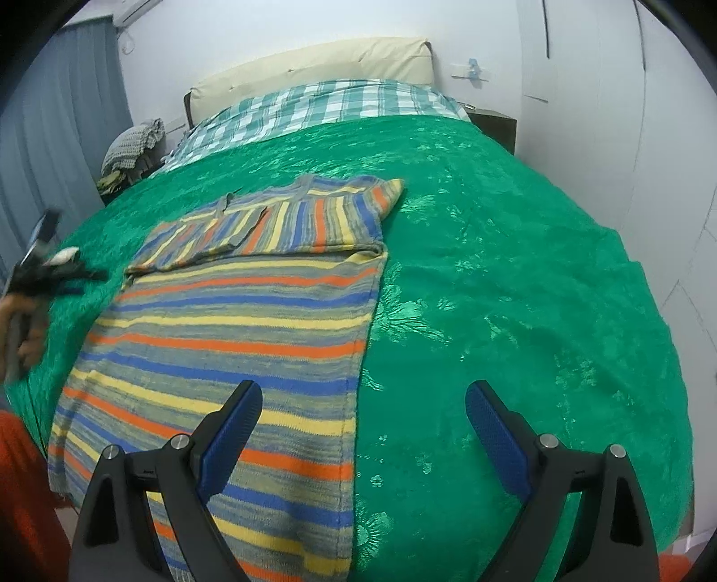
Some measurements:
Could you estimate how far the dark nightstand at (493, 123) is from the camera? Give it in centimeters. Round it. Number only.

120

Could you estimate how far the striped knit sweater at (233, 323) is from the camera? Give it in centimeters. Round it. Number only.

22

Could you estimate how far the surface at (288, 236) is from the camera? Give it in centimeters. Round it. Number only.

31

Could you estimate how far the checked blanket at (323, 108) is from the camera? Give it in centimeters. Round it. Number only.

111

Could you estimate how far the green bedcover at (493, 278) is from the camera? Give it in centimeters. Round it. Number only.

23

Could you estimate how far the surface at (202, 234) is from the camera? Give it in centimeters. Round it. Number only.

36

